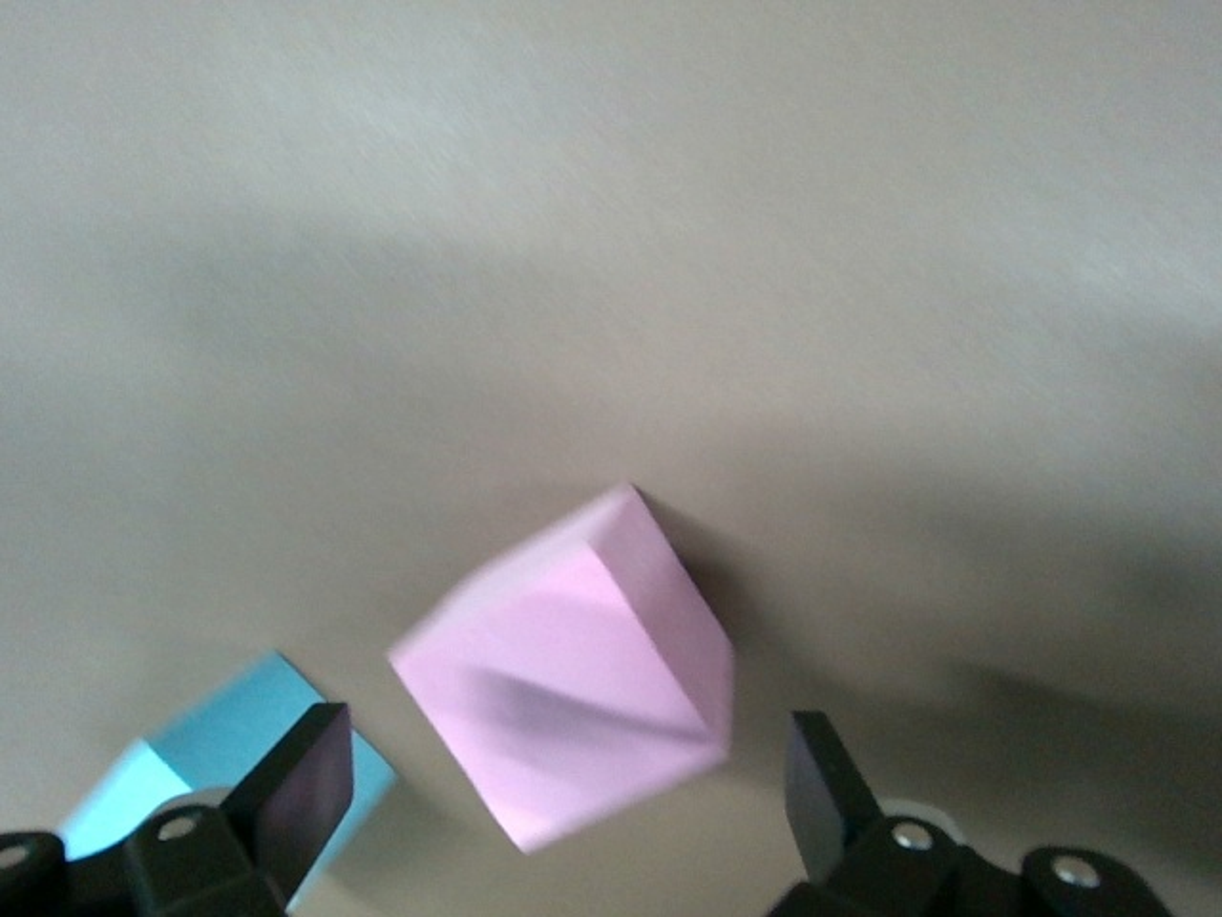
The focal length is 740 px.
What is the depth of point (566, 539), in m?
0.197
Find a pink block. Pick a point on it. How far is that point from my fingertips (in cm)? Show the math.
Where the fingertips would meet: at (570, 746), depth ~ 16.4 cm
Pink block: at (569, 673), depth ~ 17.3 cm
Ahead = object depth - fingertip depth = 17.3 - 16.4 = 0.9 cm
Right of the fingertips ~ -0.1 cm
Down from the fingertips ~ -1.4 cm
Total distance = sqrt(ahead**2 + right**2 + down**2) = sqrt(0.9**2 + (-0.1)**2 + (-1.4)**2) = 1.7 cm
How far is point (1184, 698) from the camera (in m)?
0.205
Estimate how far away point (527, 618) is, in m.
0.173
